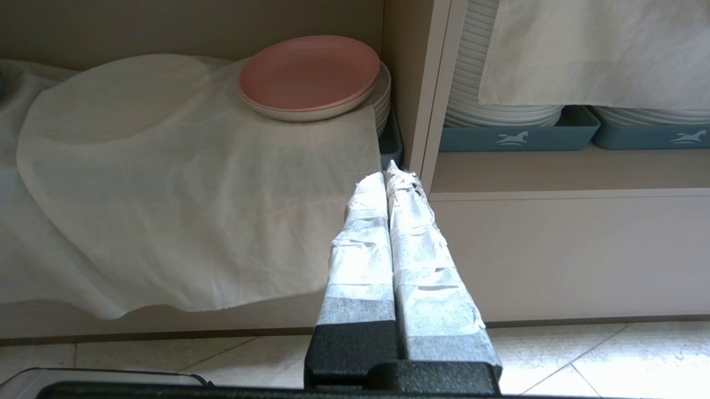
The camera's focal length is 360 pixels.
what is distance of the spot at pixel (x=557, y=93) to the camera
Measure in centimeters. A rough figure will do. 46 centimeters.
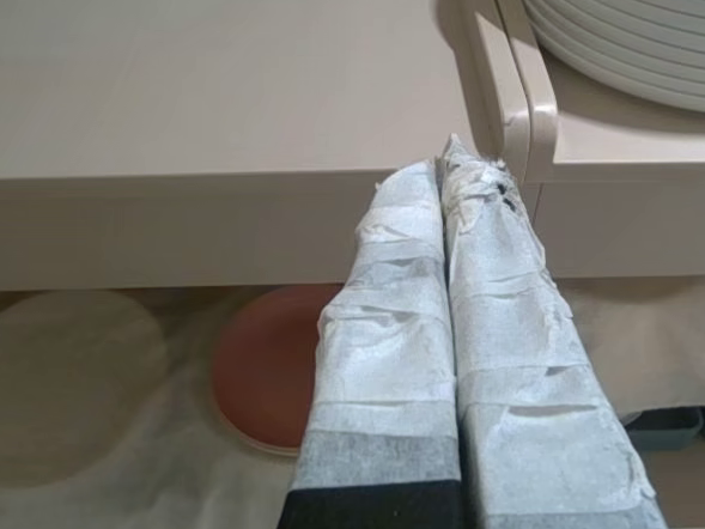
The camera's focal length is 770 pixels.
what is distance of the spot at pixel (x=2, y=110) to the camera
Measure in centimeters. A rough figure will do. 43 centimeters.
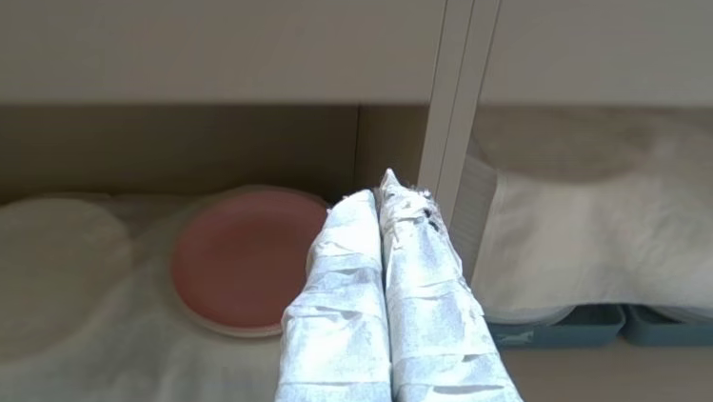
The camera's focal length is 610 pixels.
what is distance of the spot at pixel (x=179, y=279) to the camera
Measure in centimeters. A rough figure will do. 63 centimeters.
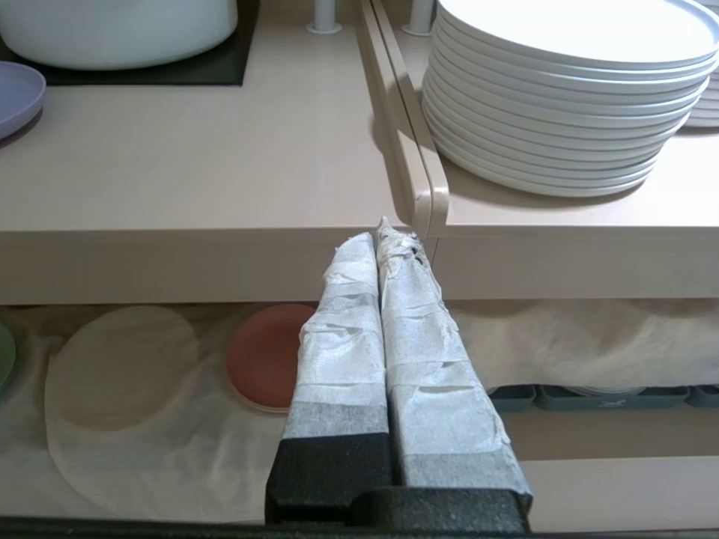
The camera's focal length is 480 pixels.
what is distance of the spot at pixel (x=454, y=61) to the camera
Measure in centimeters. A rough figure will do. 41 centimeters.
